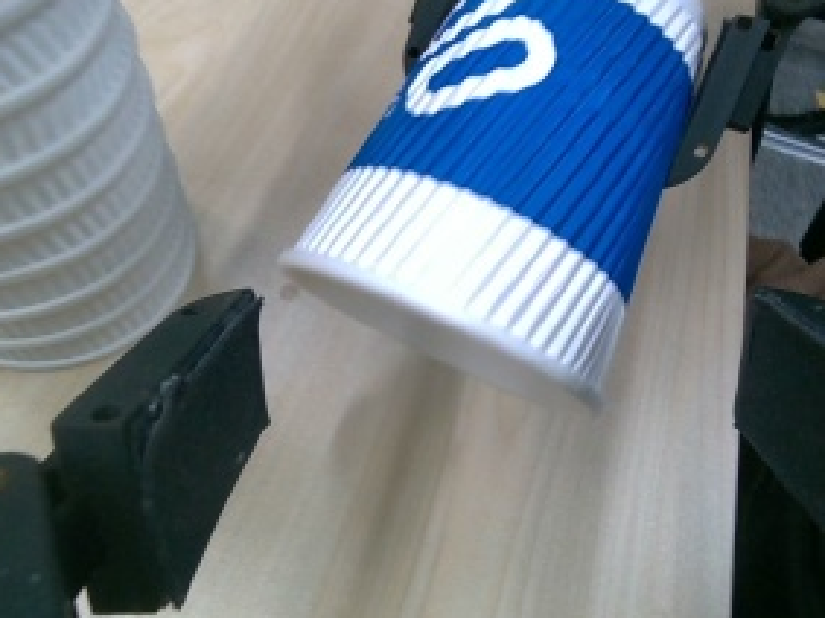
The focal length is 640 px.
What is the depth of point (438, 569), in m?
0.168
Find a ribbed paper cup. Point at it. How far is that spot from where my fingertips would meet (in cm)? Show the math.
Where the fingertips would meet: at (494, 325), depth ~ 11.4 cm
Ribbed paper cup: at (473, 246), depth ~ 10.9 cm
Forward = object depth - fingertip depth = 10.9 - 11.4 = -0.5 cm
Right of the fingertips ~ -0.4 cm
Down from the fingertips ~ -1.4 cm
Straight-line distance = sqrt(forward**2 + right**2 + down**2) = sqrt((-0.5)**2 + (-0.4)**2 + (-1.4)**2) = 1.5 cm
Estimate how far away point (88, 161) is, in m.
0.137
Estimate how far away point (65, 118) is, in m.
0.125
